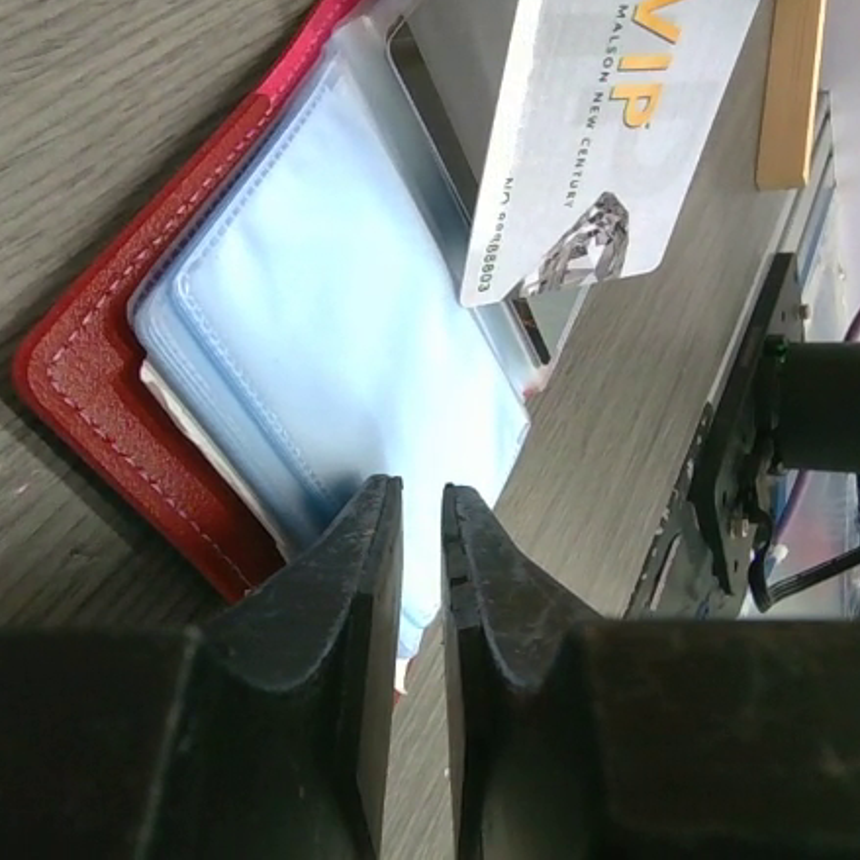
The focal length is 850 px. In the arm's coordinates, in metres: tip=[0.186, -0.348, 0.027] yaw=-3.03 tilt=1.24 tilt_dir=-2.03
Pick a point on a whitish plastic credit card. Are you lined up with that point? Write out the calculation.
Whitish plastic credit card: pixel (600, 106)
Where the gripper would land if lowered straight down: (352, 493)
Error right in the picture: about 0.019 m
Error up in the picture: about 0.070 m
Picture right, in the arm's axes = (cos(yaw), sin(yaw)) = (cos(-3.03), sin(-3.03)) = (-0.994, -0.111)
Picture up, in the arm's axes = (-sin(yaw), cos(yaw)) = (0.111, -0.994)
Move = error right * picture right + error up * picture up = 0.019 * (-0.994, -0.111) + 0.070 * (0.111, -0.994) = (-0.011, -0.072) m
Target = tip + move = (0.186, -0.348) + (-0.011, -0.072) = (0.175, -0.420) m
Distance to move = sqrt((-0.011)^2 + (-0.072)^2) = 0.073 m
Lined up (within 0.02 m)? 0.073 >= 0.02, so no
